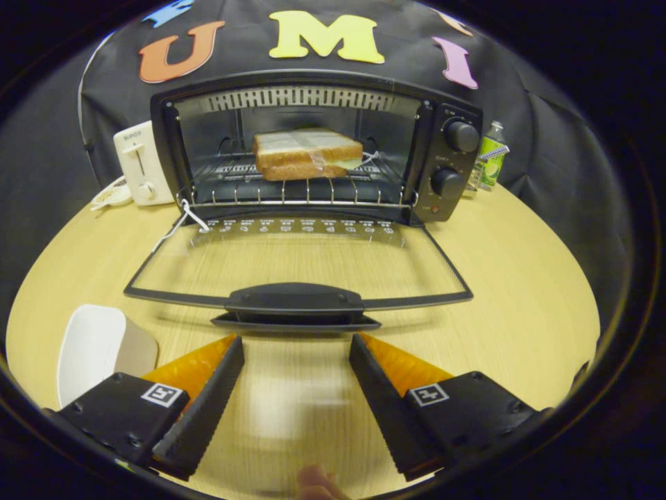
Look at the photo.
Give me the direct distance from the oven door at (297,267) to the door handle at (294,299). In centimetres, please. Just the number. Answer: 6.3
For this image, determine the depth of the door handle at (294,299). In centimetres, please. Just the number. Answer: 12.9
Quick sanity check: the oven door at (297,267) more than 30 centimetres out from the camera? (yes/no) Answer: No.
